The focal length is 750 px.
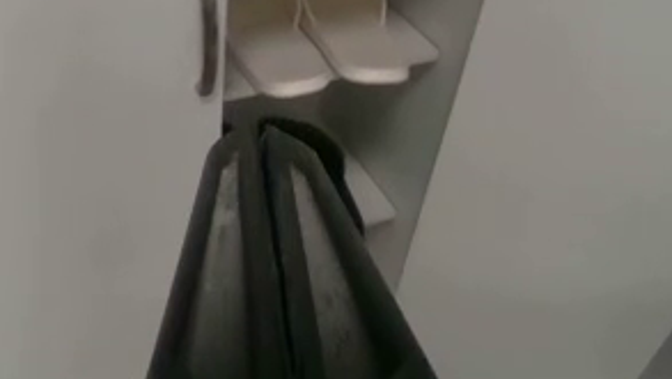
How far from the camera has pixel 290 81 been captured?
2.160 ft

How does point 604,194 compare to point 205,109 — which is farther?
point 604,194

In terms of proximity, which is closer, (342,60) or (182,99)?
(182,99)

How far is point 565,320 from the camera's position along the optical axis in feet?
2.737

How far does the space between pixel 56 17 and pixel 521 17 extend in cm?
37.9

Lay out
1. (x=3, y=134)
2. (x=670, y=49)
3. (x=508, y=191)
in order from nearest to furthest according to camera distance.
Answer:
1. (x=3, y=134)
2. (x=670, y=49)
3. (x=508, y=191)

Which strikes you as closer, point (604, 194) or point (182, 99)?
point (182, 99)

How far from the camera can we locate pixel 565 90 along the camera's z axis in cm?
68.0

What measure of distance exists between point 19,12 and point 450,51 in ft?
1.379

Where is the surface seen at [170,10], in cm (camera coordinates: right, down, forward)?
(-11.0, -11.9, 49.1)

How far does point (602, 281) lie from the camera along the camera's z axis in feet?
2.582

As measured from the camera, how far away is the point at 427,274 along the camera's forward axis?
861 mm

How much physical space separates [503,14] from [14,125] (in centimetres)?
40.1

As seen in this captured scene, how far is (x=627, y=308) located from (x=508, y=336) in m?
0.130

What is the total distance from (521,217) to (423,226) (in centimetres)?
9.9

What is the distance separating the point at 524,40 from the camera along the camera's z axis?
66.1cm

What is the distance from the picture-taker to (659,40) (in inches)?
24.66

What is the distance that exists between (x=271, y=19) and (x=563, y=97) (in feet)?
0.876

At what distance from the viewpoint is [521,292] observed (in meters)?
0.832

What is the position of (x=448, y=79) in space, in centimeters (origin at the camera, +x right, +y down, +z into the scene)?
(10.2, -10.5, 74.6)

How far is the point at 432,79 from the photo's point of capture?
770 mm

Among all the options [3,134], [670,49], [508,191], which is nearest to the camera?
[3,134]

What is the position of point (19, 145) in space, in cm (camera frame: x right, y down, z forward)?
(-22.0, -3.1, 49.7)
